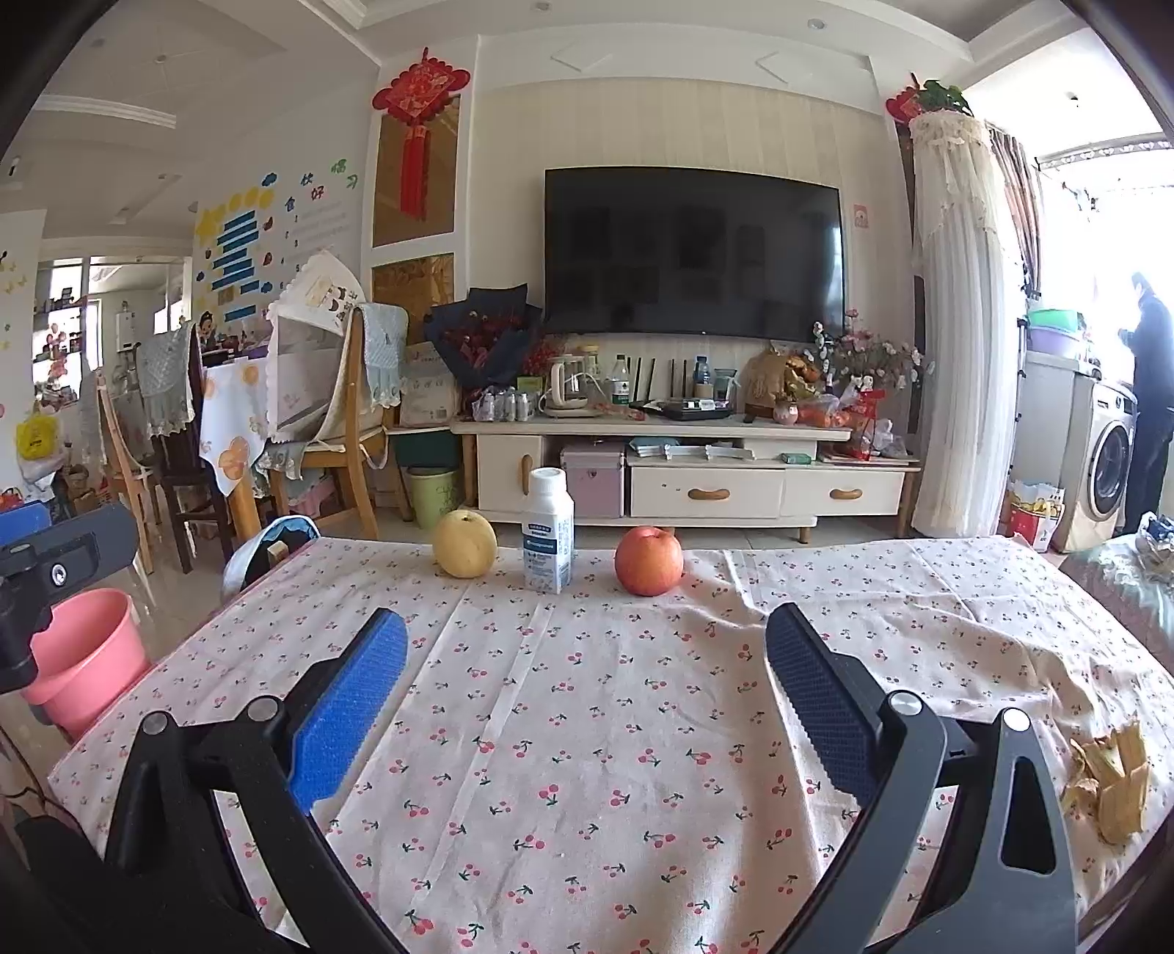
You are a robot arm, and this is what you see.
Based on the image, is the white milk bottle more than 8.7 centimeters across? no
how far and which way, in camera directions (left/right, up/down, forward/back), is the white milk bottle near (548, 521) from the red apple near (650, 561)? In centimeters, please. 10.8 to the left, then 4.4 up, then 0.3 back
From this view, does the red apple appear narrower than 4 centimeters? no
